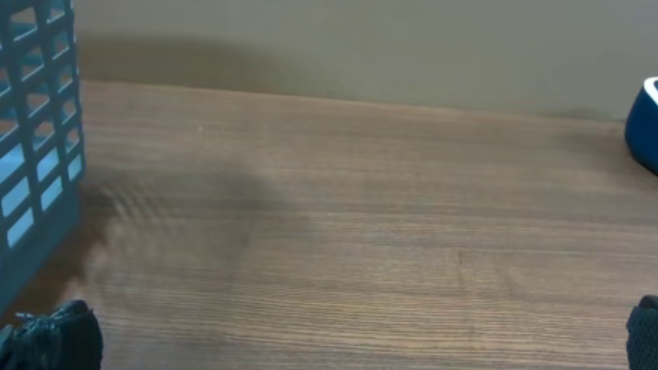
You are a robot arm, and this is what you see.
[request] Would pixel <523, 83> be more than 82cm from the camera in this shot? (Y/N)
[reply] N
